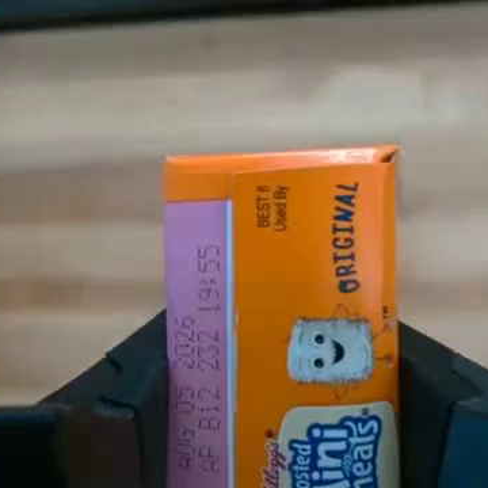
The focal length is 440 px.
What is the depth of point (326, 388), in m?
0.071
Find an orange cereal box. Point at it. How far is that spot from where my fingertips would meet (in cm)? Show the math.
Where the fingertips would meet: pixel (271, 320), depth ≈ 10.9 cm
Orange cereal box: pixel (282, 312), depth ≈ 7.1 cm
Ahead = object depth - fingertip depth = 7.1 - 10.9 = -3.8 cm
Right of the fingertips ≈ -0.2 cm
Down from the fingertips ≈ -0.8 cm
Straight-line distance = sqrt(ahead^2 + right^2 + down^2) = sqrt((-3.8)^2 + (-0.2)^2 + (-0.8)^2) = 3.9 cm
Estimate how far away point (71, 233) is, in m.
0.223
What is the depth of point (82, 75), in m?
0.221
